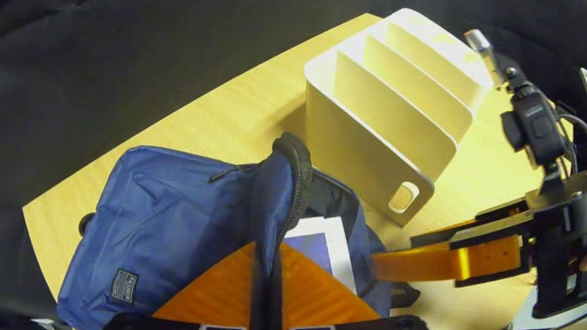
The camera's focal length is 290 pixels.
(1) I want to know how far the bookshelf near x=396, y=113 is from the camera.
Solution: approx. 38.8 cm
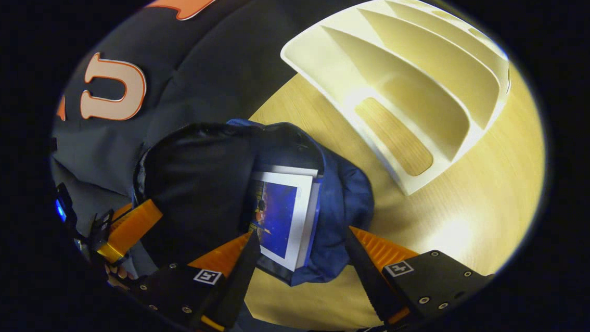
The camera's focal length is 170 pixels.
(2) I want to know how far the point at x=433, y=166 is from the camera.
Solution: approx. 19.8 cm
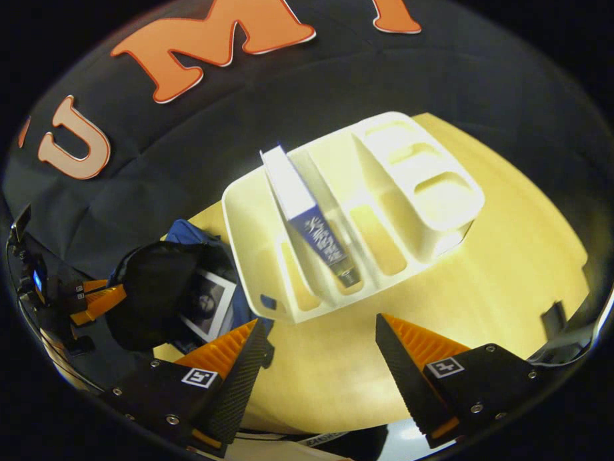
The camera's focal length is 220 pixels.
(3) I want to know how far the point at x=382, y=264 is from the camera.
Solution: approx. 37.8 cm
